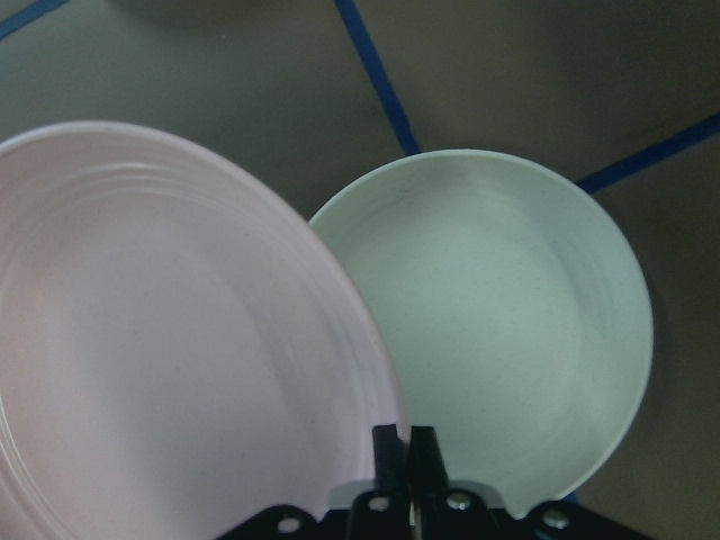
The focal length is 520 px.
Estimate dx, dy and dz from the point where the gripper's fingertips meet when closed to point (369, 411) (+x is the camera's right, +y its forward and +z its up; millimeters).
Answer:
(-10, 29, 7)

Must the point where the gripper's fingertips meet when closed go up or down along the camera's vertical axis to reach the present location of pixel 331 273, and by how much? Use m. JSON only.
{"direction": "up", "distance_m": 0.057}

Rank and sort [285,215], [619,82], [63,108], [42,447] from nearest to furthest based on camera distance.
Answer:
[285,215]
[42,447]
[619,82]
[63,108]

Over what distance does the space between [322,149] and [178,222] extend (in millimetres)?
120

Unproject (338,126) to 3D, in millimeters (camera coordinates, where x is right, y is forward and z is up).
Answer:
(-15, 291, 80)

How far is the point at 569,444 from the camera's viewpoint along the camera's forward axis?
0.268 metres

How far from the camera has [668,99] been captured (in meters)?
0.276

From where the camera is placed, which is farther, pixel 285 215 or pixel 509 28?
pixel 509 28

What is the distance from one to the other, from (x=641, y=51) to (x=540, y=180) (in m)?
0.098

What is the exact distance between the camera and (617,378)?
0.858 ft

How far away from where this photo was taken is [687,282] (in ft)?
0.929

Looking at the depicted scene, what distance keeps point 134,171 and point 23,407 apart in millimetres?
116

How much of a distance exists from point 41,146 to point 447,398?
0.225 m

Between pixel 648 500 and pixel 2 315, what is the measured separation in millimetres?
339

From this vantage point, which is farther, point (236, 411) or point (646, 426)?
point (646, 426)

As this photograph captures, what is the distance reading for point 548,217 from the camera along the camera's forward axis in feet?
0.859

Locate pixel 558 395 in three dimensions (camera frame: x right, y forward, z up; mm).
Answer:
(103, 278, -68)

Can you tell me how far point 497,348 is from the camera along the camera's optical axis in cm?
28.7

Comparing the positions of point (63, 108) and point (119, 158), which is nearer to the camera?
point (119, 158)

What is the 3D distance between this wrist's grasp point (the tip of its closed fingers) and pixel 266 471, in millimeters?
72

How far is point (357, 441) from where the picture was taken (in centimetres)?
19.4

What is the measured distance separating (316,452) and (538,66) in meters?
0.226

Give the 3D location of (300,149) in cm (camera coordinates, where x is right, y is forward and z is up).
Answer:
(-3.6, 29.4, 6.8)

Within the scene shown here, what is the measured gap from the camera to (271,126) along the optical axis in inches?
11.57

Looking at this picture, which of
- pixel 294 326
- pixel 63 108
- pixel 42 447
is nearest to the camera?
pixel 294 326

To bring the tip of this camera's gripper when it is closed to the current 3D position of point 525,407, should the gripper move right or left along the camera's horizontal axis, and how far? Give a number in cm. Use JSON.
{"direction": "right", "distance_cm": 7.6}

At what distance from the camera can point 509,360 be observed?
0.938 ft
